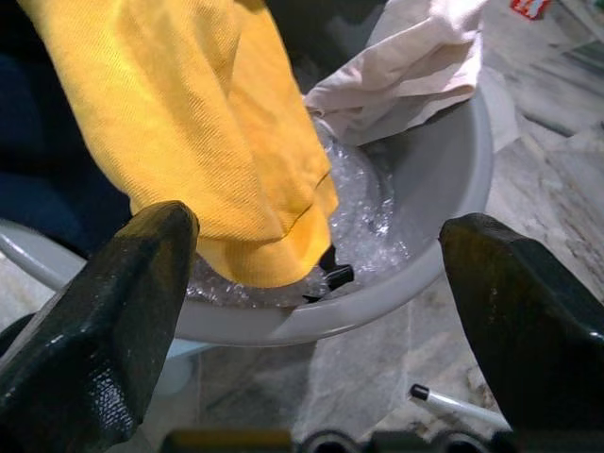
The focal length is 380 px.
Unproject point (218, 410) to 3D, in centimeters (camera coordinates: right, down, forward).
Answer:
(-14.6, 33.7, 69.5)

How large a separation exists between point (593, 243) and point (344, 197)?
121.0 centimetres

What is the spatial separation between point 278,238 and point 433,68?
199 mm

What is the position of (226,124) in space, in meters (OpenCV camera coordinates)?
(-0.025, -0.034, 0.131)

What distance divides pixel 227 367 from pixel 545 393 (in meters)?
0.729

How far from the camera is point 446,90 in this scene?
0.267 metres

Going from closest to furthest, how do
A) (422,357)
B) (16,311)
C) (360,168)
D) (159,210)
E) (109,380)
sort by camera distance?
(109,380)
(159,210)
(360,168)
(16,311)
(422,357)

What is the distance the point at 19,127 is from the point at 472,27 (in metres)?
0.272

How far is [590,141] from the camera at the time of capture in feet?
4.387

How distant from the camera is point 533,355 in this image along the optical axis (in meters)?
0.066

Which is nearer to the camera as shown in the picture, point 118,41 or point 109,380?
point 109,380

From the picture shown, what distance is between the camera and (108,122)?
135 mm

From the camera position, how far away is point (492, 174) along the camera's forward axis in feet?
0.835

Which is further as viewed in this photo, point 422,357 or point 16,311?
point 422,357

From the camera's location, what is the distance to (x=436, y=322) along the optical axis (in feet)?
2.916

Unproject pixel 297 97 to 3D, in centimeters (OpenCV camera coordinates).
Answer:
(-0.1, -7.3, 22.2)

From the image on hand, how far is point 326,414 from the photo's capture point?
2.438 feet

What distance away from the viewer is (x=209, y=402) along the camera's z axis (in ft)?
2.283

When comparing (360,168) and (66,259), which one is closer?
(66,259)

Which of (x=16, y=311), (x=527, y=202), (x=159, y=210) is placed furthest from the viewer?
(x=527, y=202)

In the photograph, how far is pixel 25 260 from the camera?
142 millimetres

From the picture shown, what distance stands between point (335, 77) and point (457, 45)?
0.088 meters

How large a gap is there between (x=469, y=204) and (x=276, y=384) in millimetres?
614
